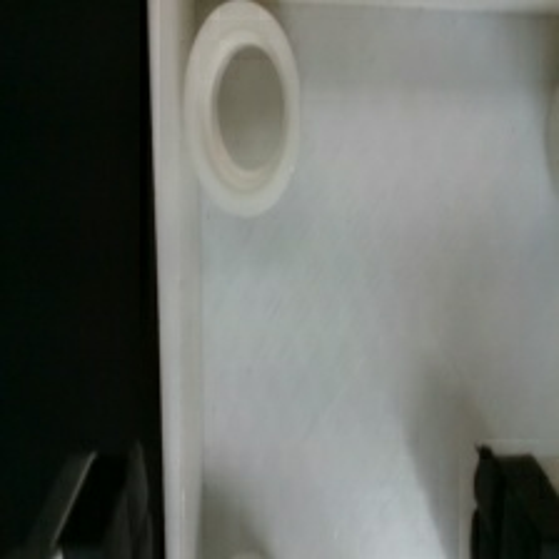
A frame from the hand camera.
The depth at the spot at (116, 308) is 147 mm.
Weighing the spot at (178, 178) against the spot at (223, 223) for camera distance, the nearer is the spot at (178, 178).
The spot at (353, 418) has a depth from the camera of 149 mm.
From the spot at (136, 370) to the spot at (353, 418) it is 83 mm.
The spot at (136, 370) is at a depth of 151 mm.
